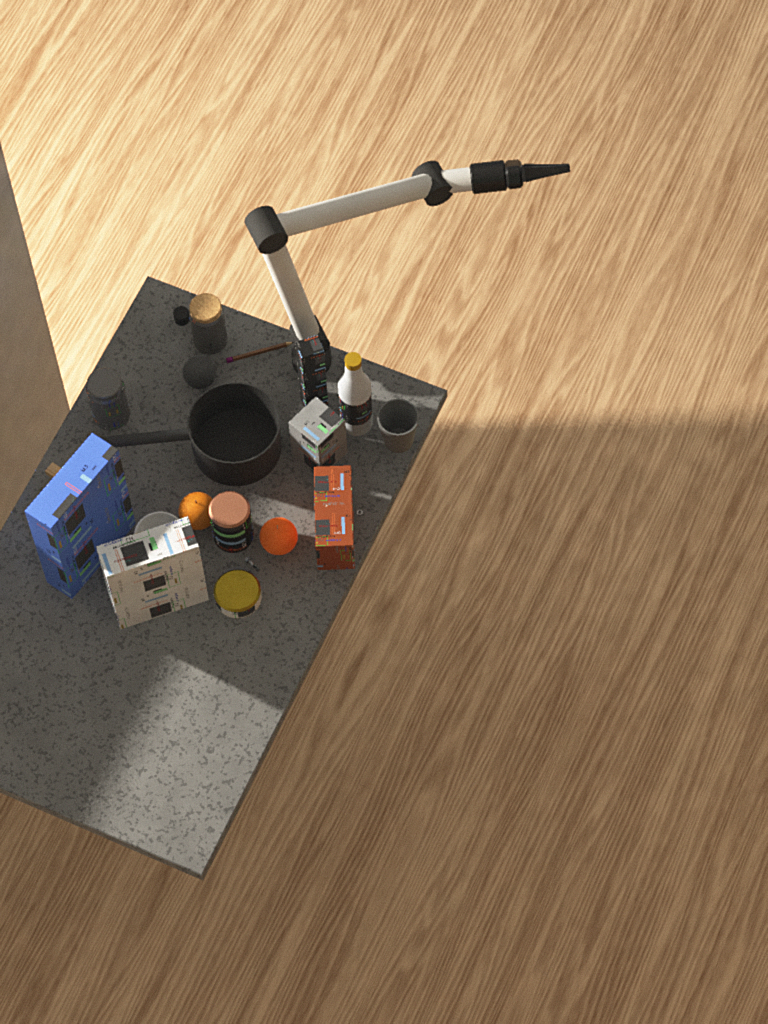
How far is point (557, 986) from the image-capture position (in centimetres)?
522.3

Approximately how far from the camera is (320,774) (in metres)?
5.441

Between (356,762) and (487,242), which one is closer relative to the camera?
(356,762)

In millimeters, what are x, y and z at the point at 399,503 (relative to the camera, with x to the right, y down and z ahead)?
(34, -19, 5728)

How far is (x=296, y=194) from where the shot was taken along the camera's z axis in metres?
6.105

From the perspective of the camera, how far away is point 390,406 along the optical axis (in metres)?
4.753

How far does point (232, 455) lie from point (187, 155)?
1568mm

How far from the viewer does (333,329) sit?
5.935 m

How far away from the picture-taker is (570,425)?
5.809 metres

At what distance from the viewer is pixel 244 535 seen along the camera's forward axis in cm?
465.8

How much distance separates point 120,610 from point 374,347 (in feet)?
4.955

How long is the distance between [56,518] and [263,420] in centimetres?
55.3

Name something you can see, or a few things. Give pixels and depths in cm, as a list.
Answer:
- can (237, 593): 463.1 cm
- box (318, 435): 467.2 cm

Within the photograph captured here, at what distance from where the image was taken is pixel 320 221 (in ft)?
14.750

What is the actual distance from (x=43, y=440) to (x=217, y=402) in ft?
3.034

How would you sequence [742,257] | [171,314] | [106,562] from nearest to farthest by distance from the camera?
[106,562] < [171,314] < [742,257]

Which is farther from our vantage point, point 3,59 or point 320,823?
point 3,59

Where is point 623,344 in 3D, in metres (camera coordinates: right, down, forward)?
(0.546, -0.382, 5.902)
